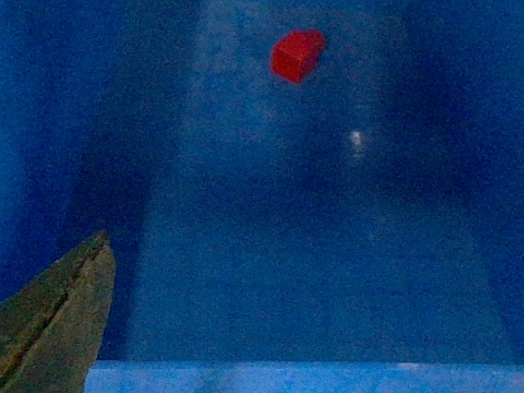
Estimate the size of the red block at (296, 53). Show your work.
Actual size ≈ 5.6 cm
Opposite edges: (284, 80), (307, 29)
Size in the image = √((307 - 284)² + (80 - 29)²) = 56 px
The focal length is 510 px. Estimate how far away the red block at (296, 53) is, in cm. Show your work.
Distance = focal length × actual size / size in the image = 510 × 5.6 / 56 = 51.0 cm
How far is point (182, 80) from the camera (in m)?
0.482
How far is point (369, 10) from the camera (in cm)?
59.8
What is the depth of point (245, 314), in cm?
33.9
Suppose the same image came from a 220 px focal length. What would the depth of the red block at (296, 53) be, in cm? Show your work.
Distance = focal length × actual size / size in the image = 220 × 5.6 / 56 = 22.0 cm
